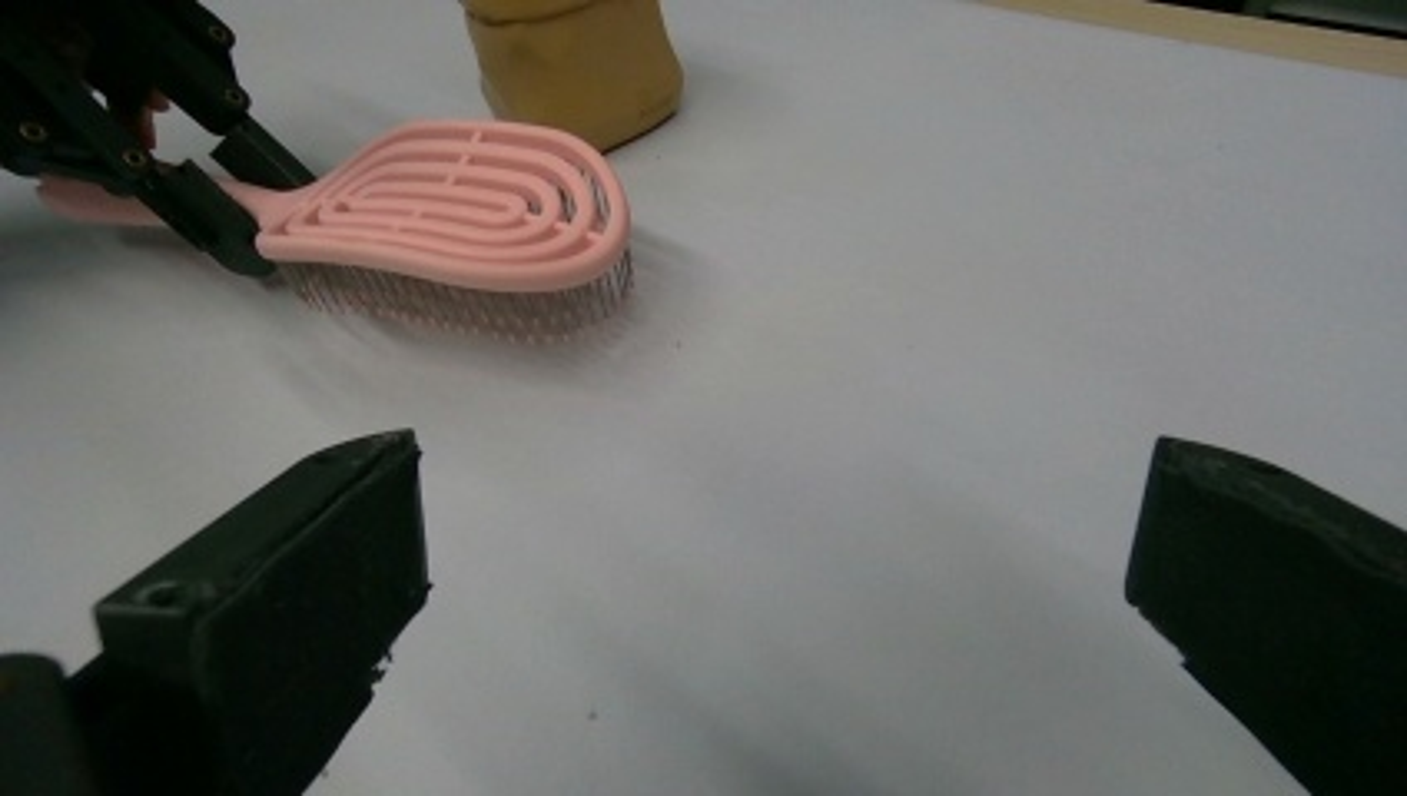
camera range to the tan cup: 0.282 metres
